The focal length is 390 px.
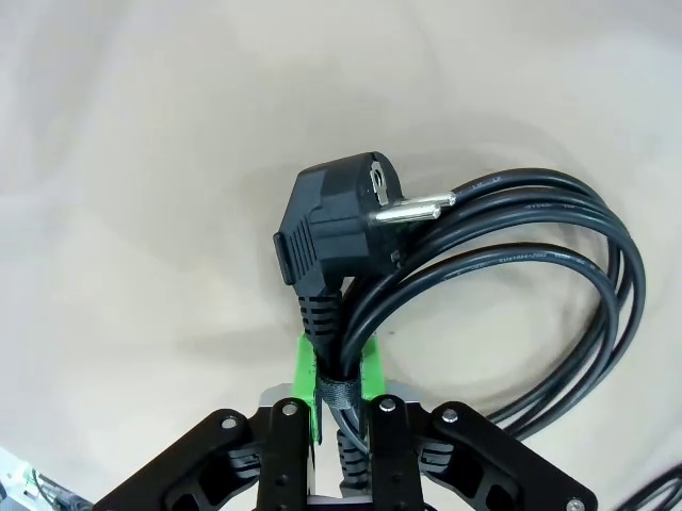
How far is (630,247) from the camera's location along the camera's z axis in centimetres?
12.9

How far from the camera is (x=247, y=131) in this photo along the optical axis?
0.438 feet

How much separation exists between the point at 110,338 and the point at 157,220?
0.074 metres

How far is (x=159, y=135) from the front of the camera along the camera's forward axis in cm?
13.3

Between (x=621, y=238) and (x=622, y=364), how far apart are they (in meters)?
0.108

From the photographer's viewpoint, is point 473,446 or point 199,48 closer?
point 473,446

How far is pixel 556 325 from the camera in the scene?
0.170m

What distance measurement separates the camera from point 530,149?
136 mm

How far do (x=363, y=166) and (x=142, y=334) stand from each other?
0.135 meters

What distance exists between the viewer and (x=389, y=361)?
6.94 inches

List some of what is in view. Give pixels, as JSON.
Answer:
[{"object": "coil", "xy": [555, 265]}]

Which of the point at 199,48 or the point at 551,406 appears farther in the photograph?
the point at 551,406

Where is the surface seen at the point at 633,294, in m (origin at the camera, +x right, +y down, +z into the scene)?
(0.141, 0.015, 0.148)

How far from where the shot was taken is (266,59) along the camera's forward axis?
123 mm

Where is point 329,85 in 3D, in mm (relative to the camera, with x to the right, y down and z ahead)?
(-4, -63, 127)

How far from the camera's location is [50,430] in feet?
0.684

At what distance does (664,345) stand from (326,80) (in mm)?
249

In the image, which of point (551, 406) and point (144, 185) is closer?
point (144, 185)
